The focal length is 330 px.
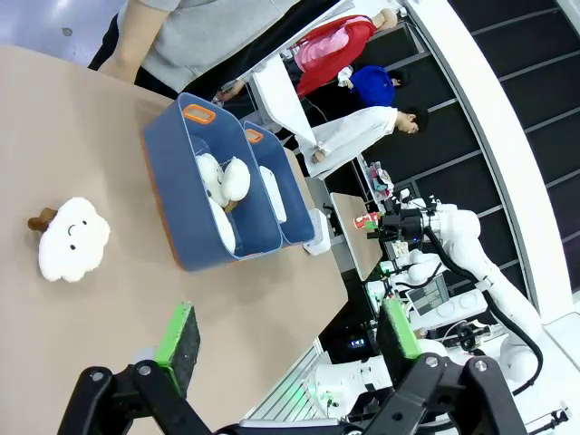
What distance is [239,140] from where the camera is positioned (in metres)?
0.630

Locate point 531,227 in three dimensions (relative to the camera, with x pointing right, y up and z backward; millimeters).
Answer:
(3241, -74, -3570)

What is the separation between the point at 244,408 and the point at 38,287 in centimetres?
35.8

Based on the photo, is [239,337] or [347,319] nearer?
[239,337]

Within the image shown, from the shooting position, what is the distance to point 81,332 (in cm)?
28.9

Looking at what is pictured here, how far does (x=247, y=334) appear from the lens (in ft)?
1.820

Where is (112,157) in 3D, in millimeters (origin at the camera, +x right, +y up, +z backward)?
(-254, 93, -419)

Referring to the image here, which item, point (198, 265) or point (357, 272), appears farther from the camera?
point (357, 272)

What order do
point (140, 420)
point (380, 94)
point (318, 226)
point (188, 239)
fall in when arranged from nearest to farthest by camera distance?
point (140, 420) < point (188, 239) < point (318, 226) < point (380, 94)

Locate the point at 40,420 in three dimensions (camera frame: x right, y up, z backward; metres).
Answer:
(-0.233, -0.186, -0.200)

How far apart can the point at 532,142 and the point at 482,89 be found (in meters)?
1.006

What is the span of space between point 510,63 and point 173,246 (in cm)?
491.0

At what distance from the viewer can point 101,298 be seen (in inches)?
13.01

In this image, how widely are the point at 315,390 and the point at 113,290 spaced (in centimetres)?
80.2

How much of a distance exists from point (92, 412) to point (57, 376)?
0.261m

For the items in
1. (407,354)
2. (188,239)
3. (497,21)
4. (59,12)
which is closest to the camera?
(407,354)

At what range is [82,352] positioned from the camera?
10.98 inches

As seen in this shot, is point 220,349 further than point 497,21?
No

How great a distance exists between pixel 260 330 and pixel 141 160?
36.9 cm

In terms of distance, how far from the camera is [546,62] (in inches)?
124.24

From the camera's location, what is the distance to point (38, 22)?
1.174 metres

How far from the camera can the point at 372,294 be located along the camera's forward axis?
6.607 feet

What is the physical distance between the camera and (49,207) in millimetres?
292
